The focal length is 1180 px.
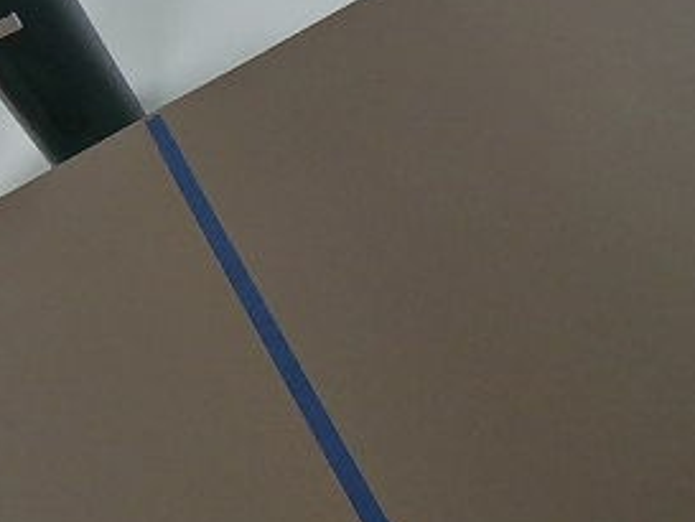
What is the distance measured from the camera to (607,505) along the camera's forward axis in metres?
0.495

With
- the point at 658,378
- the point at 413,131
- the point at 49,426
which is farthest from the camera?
the point at 413,131

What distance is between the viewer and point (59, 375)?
58.3 centimetres

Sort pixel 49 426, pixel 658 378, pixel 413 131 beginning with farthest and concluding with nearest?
pixel 413 131 → pixel 49 426 → pixel 658 378

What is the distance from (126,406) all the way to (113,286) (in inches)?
2.68

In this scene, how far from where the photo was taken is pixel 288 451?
1.762 ft

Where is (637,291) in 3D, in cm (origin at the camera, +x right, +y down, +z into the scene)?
(13.2, 1.4, 54.0)

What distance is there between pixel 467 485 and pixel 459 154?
174mm

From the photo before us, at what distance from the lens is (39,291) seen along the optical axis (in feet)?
2.002

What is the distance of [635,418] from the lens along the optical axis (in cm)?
51.1

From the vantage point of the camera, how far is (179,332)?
58.0 centimetres

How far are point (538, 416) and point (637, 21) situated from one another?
0.226m

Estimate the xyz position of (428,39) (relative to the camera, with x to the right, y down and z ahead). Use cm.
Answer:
(4.4, -12.0, 64.0)

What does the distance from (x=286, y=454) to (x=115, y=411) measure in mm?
89

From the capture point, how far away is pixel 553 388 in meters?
0.526

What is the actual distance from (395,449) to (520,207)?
0.443 ft

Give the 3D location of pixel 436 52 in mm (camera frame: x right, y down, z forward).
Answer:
(48, -112, 634)

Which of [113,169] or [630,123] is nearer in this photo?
[630,123]

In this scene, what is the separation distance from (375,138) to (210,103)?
0.099 m

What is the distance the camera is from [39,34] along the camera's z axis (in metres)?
0.646

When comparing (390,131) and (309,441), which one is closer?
(309,441)

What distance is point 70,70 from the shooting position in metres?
0.674
